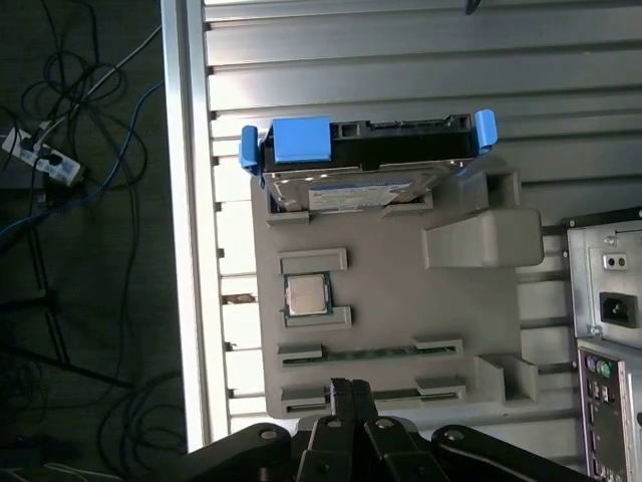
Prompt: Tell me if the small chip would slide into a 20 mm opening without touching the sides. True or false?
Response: false

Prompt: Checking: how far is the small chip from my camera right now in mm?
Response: 322

